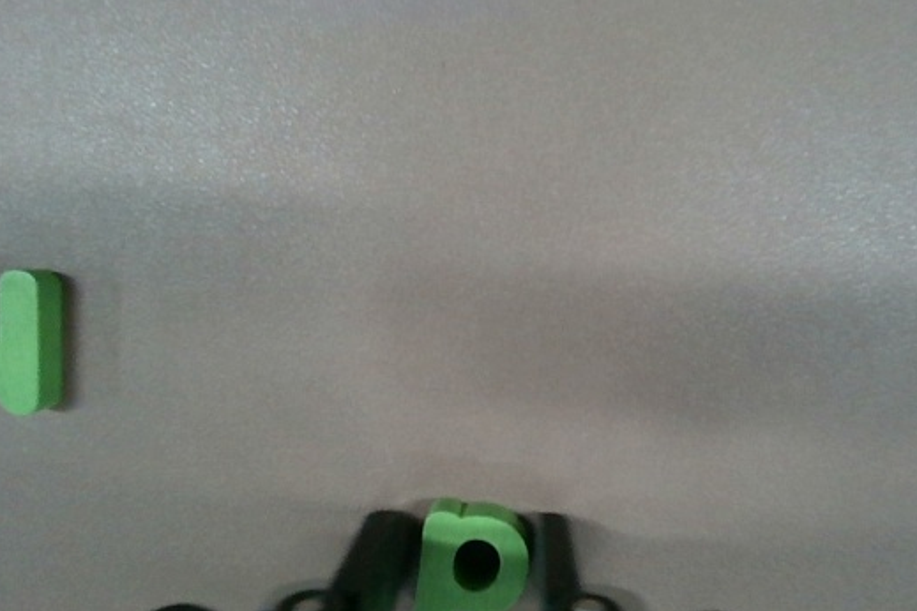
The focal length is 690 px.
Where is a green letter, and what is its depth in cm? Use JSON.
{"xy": [6, 343], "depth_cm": 14.4}
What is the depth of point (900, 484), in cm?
15.4
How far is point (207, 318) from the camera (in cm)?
15.0
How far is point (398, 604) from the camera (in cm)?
15.7
